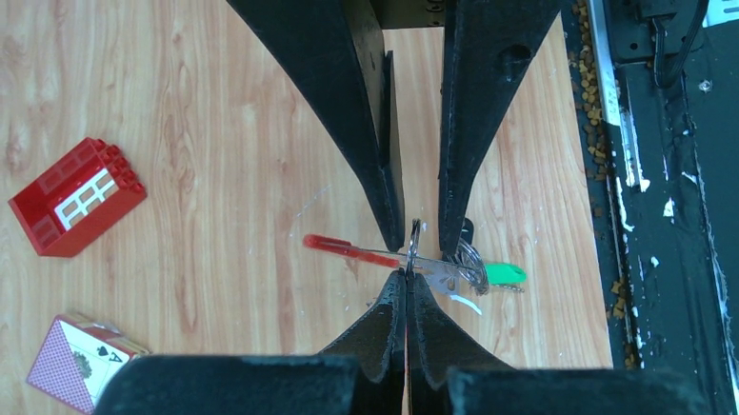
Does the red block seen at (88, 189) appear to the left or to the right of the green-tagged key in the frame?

Left

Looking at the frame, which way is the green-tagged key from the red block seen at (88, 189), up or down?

Down

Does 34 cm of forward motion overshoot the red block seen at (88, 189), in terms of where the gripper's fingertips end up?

Yes

